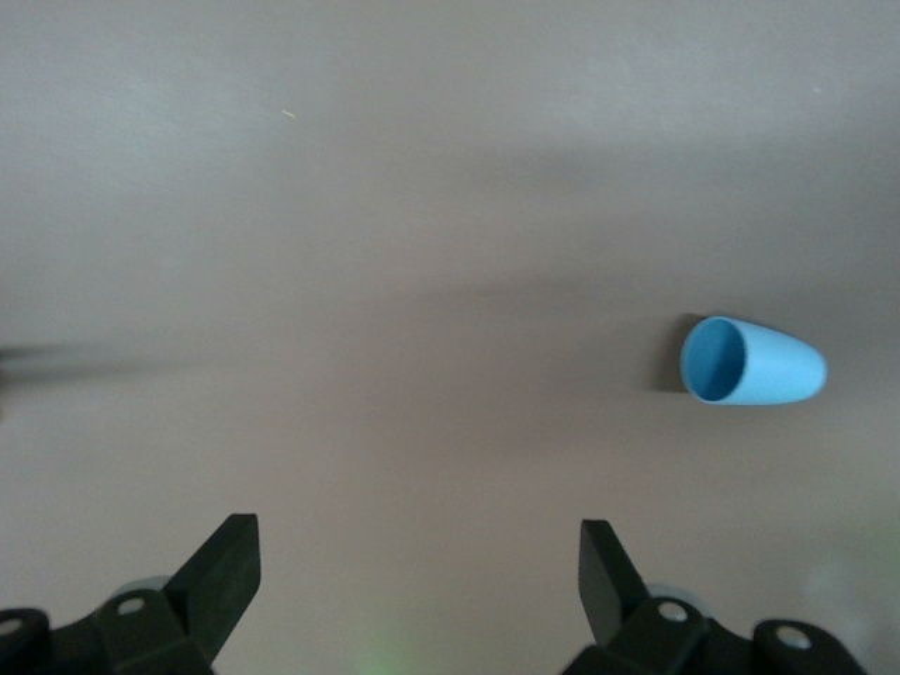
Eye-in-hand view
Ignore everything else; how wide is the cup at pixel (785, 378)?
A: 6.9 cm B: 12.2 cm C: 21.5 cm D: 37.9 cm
A

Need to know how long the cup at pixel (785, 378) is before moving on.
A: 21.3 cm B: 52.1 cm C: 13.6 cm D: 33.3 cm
C

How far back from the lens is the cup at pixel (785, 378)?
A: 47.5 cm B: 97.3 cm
A

